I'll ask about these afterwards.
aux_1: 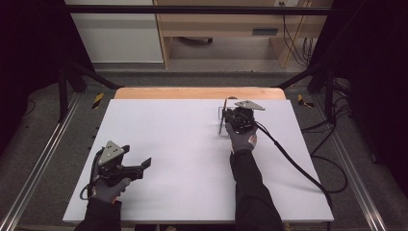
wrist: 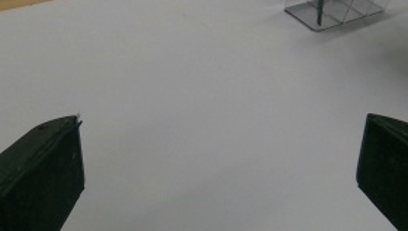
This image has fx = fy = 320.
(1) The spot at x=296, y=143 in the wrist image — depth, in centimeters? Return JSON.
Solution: {"answer_cm": 25.1}
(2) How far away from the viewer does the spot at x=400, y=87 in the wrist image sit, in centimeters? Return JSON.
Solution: {"answer_cm": 30.8}
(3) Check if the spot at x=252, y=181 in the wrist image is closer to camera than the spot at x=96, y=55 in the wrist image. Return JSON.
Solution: {"answer": true}
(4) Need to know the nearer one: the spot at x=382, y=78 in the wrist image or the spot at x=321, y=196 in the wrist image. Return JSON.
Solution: {"answer": "spot at x=321, y=196 in the wrist image"}
